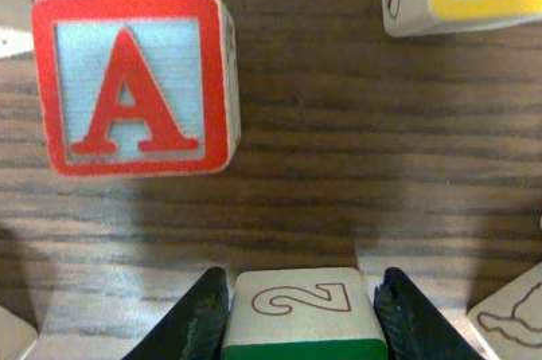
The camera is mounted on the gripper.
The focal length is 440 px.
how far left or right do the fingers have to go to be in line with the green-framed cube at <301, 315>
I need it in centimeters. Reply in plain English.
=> Approximately 0.2 cm right.
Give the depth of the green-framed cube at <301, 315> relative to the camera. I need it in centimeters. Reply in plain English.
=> That's 8.1 cm.
